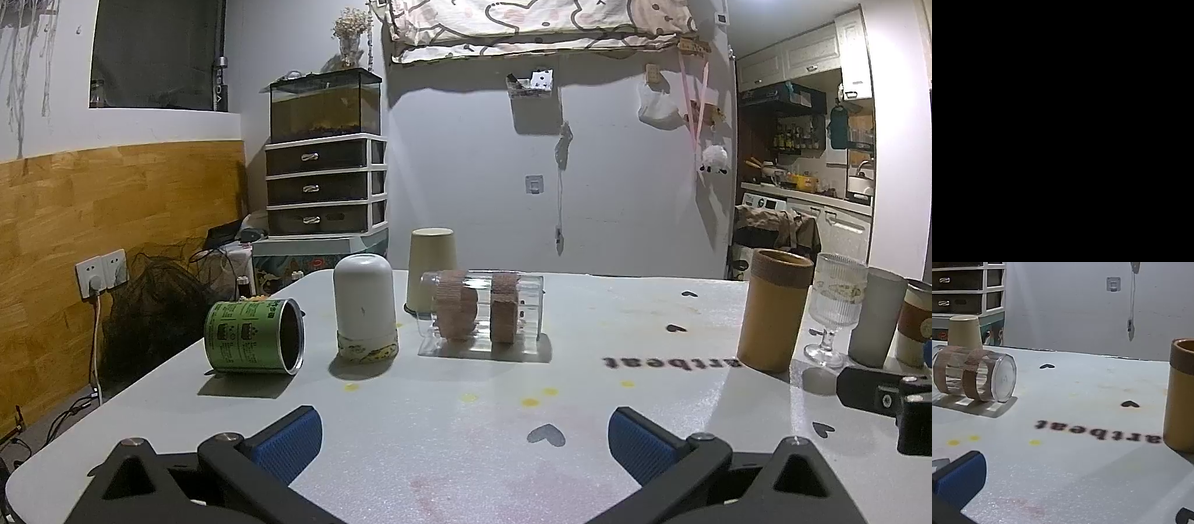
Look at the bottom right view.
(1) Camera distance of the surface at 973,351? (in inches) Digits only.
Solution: 19.1
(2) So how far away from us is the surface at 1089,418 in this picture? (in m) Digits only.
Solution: 0.454
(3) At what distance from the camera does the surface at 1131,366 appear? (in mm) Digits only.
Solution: 663
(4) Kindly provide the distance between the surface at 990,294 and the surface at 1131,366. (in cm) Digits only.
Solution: 80.6
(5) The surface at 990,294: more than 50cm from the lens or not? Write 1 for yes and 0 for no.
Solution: 1
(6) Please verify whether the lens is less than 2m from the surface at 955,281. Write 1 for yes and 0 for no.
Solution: 1
